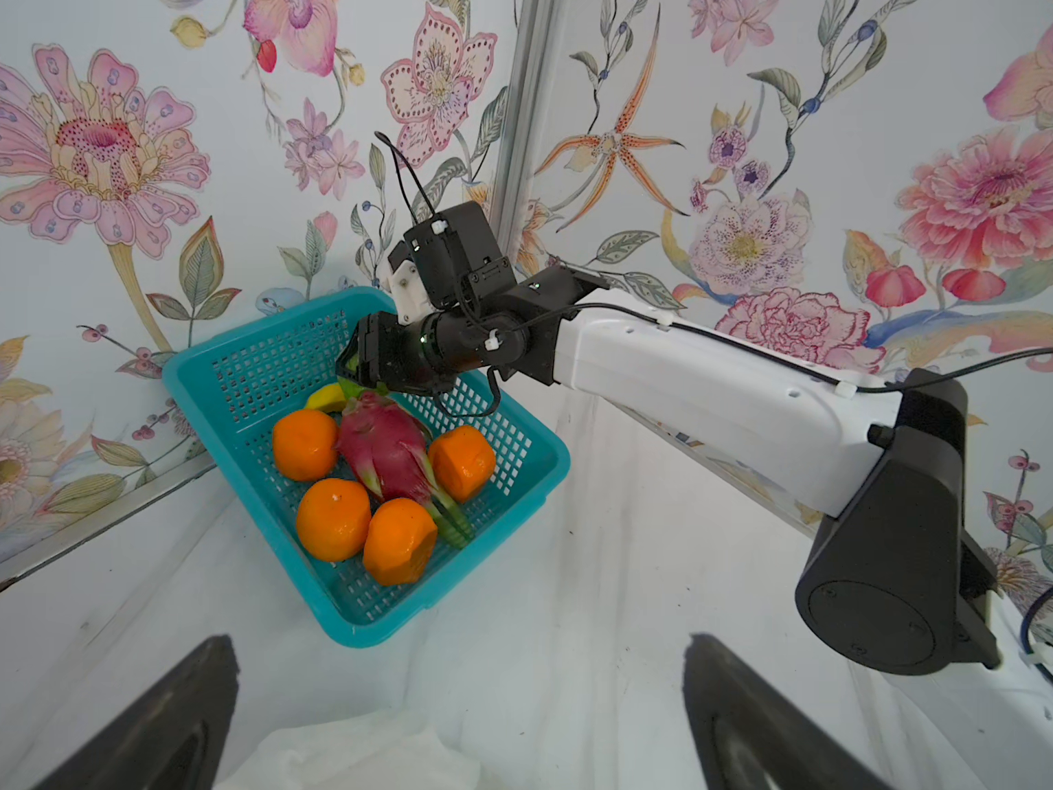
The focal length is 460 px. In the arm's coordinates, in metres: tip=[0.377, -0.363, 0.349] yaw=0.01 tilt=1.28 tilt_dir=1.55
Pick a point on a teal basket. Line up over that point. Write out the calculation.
Teal basket: at (365, 633)
Where the gripper would land: below the image
Error right in the image ≈ -0.040 m
Error up in the image ≈ 0.098 m
Image right, in the arm's axes = (cos(yaw), sin(yaw)) = (cos(0.01), sin(0.01)) = (1.000, 0.010)
Image up, in the arm's axes = (-sin(yaw), cos(yaw)) = (-0.010, 1.000)
Move = error right × image right + error up × image up = -0.040 × (1.000, 0.010) + 0.098 × (-0.010, 1.000) = (-0.041, 0.098) m
Goal = tip + move = (0.377, -0.363) + (-0.041, 0.098) = (0.336, -0.265) m
Distance to move = √((-0.041)² + 0.098²) = 0.106 m
Lined up before the move (within 0.02 m)? 0.106 ≥ 0.02, so no
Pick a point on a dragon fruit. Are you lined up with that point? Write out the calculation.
Dragon fruit: at (385, 445)
Where the gripper would land: below the image
Error right in the image ≈ -0.044 m
Error up in the image ≈ 0.268 m
Image right, in the arm's axes = (cos(yaw), sin(yaw)) = (cos(0.01), sin(0.01)) = (1.000, 0.010)
Image up, in the arm's axes = (-sin(yaw), cos(yaw)) = (-0.010, 1.000)
Move = error right × image right + error up × image up = -0.044 × (1.000, 0.010) + 0.268 × (-0.010, 1.000) = (-0.047, 0.268) m
Goal = tip + move = (0.377, -0.363) + (-0.047, 0.268) = (0.330, -0.095) m
Distance to move = √((-0.047)² + 0.268²) = 0.272 m
Lined up (within 0.02 m)? 0.272 ≥ 0.02, so no
